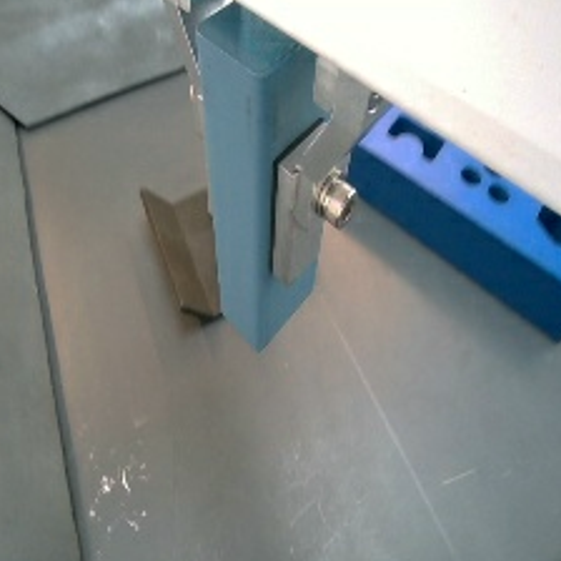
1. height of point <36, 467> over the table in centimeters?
2.6
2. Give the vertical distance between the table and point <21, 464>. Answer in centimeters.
3.3
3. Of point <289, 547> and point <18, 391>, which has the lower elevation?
point <289, 547>
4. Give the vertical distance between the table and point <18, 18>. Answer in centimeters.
7.3
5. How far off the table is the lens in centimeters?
31.7
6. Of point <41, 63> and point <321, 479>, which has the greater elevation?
point <41, 63>
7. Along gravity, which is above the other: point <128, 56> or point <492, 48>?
point <492, 48>
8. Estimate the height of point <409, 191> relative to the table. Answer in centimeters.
3.8
